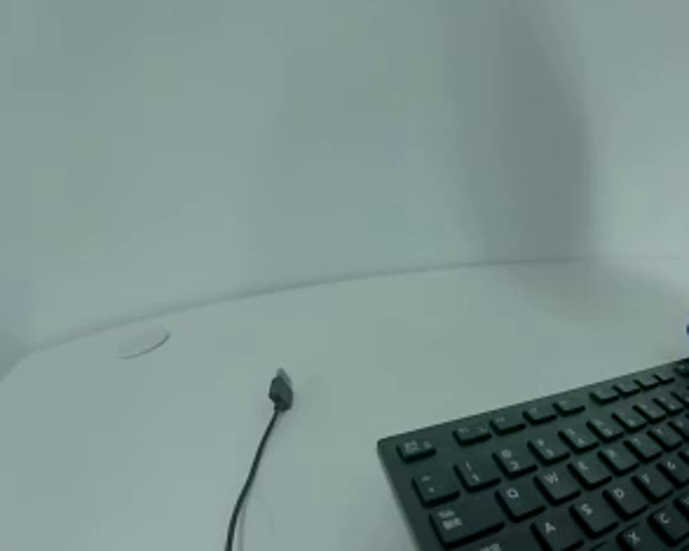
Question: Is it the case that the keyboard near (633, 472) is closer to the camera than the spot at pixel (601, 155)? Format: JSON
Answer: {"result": true}

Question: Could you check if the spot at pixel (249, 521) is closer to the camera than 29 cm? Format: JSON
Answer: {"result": true}

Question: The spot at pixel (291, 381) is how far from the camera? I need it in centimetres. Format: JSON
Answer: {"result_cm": 25.8}

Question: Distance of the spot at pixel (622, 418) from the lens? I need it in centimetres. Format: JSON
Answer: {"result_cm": 13.2}

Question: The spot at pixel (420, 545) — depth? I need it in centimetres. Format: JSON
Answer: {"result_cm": 9.5}

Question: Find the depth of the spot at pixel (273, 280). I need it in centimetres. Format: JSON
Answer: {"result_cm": 45.4}

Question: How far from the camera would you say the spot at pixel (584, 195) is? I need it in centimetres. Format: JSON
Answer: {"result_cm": 50.3}

